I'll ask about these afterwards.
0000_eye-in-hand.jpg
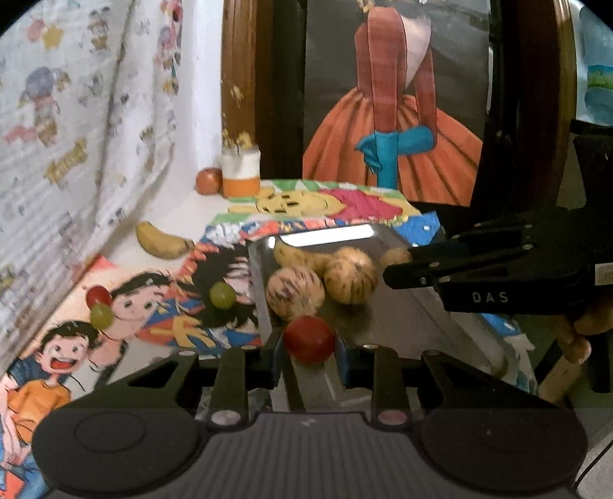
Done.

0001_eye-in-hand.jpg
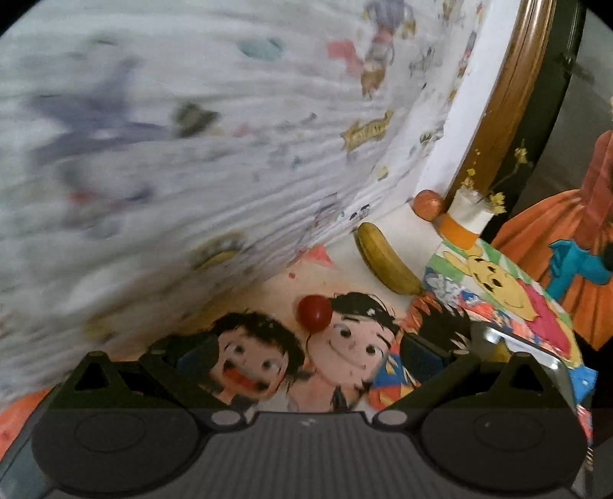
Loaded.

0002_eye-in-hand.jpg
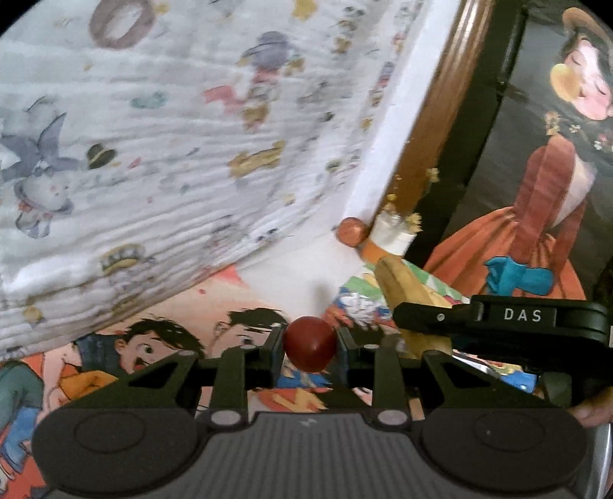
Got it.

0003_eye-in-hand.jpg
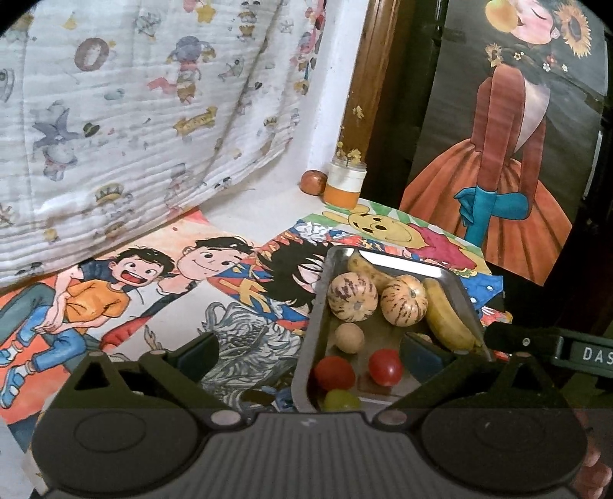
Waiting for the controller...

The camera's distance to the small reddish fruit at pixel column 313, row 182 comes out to 64cm.
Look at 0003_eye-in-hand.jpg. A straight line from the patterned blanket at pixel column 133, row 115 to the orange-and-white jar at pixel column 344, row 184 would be 44cm long.
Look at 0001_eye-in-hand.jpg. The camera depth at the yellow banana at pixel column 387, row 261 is 32cm.
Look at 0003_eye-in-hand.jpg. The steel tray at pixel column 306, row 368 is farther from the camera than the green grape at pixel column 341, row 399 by 3cm.
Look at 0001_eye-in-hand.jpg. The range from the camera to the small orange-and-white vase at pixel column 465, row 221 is 45cm.
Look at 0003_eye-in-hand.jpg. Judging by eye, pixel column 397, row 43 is 53cm from the camera.
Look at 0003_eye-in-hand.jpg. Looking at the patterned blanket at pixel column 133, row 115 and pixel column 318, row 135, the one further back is pixel column 318, row 135.
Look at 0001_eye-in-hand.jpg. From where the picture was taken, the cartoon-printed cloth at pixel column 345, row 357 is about 23cm away.
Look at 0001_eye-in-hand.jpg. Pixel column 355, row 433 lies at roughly 5cm from the camera.
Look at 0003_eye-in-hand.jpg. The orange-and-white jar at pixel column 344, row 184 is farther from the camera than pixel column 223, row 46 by 31cm.
